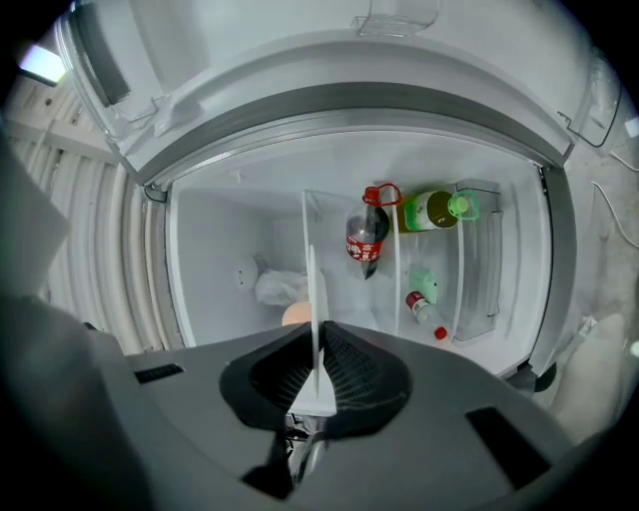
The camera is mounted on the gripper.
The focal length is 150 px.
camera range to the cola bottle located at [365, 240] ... 33.9 centimeters
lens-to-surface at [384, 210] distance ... 32.2 centimeters
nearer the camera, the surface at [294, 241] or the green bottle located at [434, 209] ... the green bottle located at [434, 209]
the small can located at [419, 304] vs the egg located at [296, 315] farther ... the small can
